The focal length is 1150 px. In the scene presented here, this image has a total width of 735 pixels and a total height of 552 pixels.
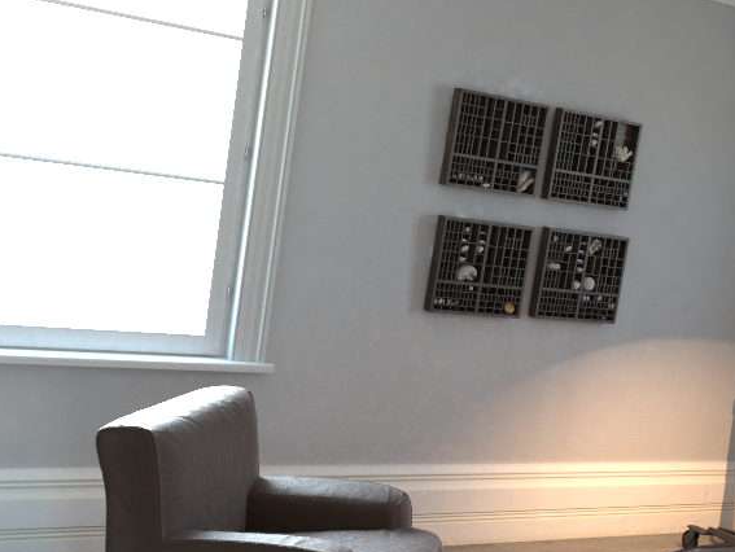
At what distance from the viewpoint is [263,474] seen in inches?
184

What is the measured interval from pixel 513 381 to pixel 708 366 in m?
1.19

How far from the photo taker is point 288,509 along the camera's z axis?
3764 millimetres

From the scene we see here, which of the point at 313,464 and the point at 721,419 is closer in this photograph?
the point at 313,464

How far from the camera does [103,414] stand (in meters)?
4.37

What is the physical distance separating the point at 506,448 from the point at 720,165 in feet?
5.88

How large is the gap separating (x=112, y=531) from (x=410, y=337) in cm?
196

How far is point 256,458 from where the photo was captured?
3.85m

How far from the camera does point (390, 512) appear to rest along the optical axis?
370 cm

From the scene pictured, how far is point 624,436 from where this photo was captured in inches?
218

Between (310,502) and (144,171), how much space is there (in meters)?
1.42

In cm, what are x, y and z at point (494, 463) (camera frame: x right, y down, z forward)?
(58, 85, 520)

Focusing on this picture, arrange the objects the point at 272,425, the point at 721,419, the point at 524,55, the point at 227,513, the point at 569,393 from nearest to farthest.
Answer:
the point at 227,513
the point at 272,425
the point at 524,55
the point at 569,393
the point at 721,419

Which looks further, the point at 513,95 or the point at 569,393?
the point at 569,393

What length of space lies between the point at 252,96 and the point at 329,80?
317mm

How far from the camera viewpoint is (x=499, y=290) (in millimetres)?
5071

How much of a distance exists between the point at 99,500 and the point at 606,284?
7.95 feet

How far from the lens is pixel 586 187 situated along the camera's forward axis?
5.20 metres

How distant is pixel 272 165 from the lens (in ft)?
14.8

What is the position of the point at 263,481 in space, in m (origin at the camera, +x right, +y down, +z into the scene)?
(-0.34, 0.68, 3.86)

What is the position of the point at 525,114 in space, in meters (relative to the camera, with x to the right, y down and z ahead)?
(0.69, -0.71, 4.99)

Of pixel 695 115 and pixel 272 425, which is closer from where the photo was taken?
pixel 272 425

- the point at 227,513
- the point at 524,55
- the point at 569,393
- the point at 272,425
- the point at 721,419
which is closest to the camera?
the point at 227,513
